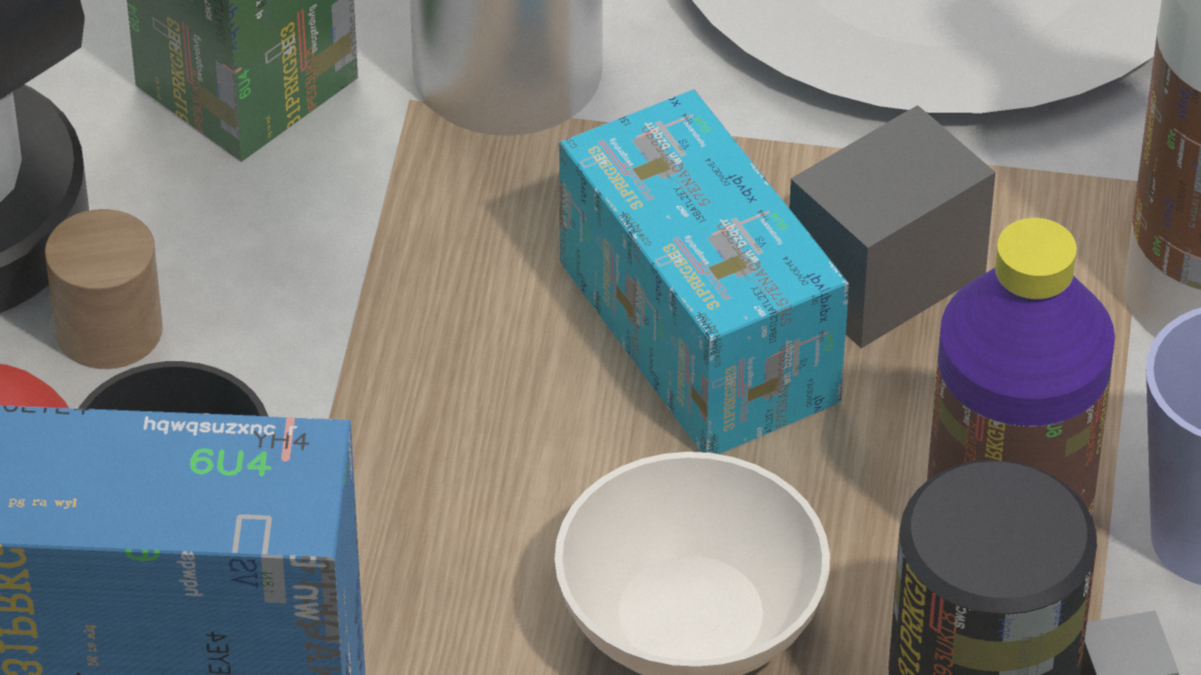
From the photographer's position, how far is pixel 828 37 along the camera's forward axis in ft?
6.702

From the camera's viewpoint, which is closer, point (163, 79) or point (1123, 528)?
point (1123, 528)

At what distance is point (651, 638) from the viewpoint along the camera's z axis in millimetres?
1825

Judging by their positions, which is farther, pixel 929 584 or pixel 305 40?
pixel 305 40

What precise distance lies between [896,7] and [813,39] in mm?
48

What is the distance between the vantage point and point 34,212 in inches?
76.23

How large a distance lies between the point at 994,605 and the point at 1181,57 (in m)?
0.254

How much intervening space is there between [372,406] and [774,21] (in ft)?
0.907

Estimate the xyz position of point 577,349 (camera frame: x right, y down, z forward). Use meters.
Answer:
(-0.010, 0.005, 1.932)

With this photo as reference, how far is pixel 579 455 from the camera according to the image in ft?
6.213

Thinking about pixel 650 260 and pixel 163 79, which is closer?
pixel 650 260

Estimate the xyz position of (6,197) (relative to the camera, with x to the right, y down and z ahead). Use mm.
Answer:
(-250, -59, 1942)

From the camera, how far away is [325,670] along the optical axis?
1636 millimetres

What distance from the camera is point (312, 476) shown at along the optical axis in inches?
63.49

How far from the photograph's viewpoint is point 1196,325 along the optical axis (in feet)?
5.955

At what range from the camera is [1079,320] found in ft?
5.792

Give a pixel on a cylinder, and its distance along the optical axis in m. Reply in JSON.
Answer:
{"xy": [104, 289], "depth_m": 1.887}

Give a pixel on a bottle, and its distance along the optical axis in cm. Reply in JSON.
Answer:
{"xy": [1025, 364], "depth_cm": 176.2}
